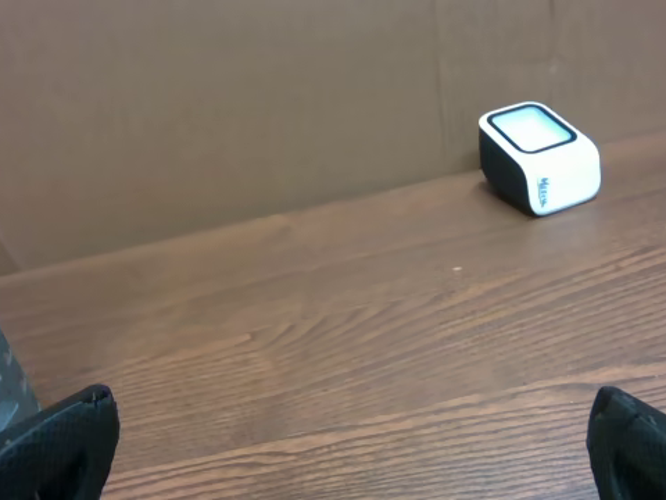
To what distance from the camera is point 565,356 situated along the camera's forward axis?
12.08 inches

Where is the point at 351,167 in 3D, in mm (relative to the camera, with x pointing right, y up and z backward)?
(25, 111, -606)

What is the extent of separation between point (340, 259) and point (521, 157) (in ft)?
0.704

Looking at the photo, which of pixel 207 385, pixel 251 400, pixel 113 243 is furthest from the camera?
pixel 113 243

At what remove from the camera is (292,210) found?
625mm

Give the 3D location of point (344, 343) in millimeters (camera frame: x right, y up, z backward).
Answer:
(10, -76, -367)

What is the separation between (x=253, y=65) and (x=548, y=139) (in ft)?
1.140

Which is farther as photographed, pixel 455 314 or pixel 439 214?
pixel 439 214

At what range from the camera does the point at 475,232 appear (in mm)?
473

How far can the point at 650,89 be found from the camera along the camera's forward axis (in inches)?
22.71

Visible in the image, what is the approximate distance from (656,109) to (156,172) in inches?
26.57

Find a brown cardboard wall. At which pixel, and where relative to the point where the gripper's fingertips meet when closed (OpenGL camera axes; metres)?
[249, 96], offset (-0.105, 0.222, -0.462)

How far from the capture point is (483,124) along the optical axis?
1.653ft

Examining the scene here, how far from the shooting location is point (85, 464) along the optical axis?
0.086m

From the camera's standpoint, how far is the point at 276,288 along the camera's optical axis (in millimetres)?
463

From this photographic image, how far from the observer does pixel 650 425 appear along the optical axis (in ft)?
0.233

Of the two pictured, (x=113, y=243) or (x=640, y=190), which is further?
(x=113, y=243)

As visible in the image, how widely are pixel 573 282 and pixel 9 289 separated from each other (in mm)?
662
